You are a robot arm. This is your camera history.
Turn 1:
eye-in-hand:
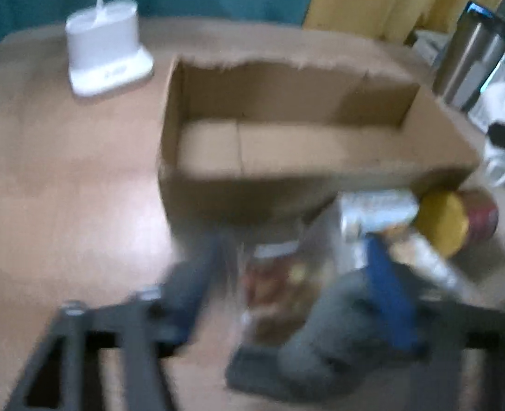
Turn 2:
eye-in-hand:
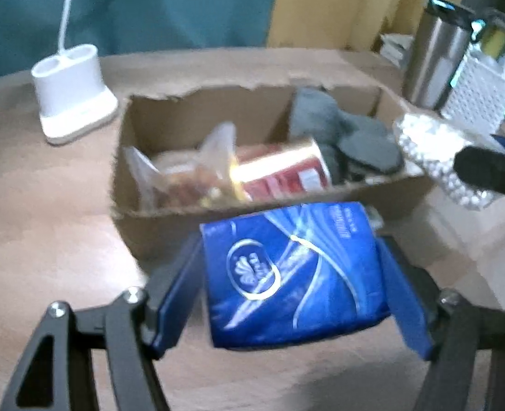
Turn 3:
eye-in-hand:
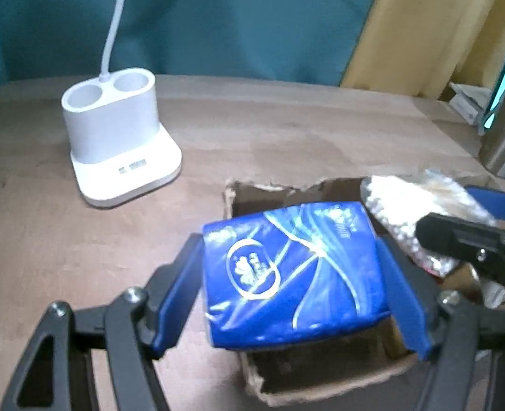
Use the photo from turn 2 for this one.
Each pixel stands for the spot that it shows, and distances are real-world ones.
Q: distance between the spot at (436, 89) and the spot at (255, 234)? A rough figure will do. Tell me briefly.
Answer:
Best guess: 40 cm.
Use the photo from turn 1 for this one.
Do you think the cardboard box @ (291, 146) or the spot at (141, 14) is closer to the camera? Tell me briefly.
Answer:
Looks like the cardboard box @ (291, 146).
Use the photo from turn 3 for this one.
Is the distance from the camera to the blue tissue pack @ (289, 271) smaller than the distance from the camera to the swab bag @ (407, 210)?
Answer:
yes
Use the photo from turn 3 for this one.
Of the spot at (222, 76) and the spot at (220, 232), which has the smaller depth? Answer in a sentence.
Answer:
The spot at (220, 232) sits closer.
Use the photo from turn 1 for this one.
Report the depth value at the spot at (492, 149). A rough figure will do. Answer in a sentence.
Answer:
Its depth is about 15 cm.
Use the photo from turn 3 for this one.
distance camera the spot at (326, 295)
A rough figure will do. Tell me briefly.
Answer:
Maybe 10 cm.
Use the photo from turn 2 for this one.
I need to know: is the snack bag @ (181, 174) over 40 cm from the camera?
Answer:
no
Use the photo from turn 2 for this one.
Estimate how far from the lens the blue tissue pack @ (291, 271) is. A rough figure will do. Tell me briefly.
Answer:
Looks like 11 cm.
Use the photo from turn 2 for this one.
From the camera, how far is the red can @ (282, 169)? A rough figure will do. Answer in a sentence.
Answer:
That's 18 cm.
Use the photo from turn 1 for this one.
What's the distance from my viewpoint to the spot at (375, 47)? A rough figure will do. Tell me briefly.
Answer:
43 cm from the camera.
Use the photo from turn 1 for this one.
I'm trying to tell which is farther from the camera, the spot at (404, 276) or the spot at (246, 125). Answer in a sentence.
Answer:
The farther one is the spot at (246, 125).
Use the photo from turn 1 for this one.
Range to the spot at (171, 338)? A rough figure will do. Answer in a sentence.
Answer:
It's 7 cm away.
